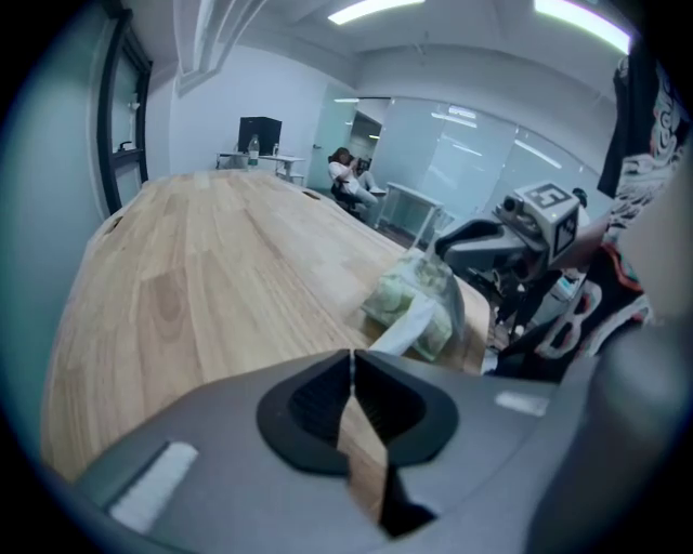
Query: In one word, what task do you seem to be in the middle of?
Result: Pulling
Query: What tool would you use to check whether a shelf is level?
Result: A spirit level
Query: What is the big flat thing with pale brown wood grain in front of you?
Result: A wooden table
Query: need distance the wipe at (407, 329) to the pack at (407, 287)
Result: 5.0 cm
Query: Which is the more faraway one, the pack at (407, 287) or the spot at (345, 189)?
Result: the spot at (345, 189)
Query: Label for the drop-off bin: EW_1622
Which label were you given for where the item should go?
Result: The item should go to the bin labelled EW_1622.
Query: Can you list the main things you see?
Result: I see a wooden table, two grippers, a soft green and white pack with a white strip sticking out, a bottle, a black screen, desks and a seated person.
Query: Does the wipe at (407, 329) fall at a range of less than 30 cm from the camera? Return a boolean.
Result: true
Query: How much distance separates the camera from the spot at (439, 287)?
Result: 19.5 cm
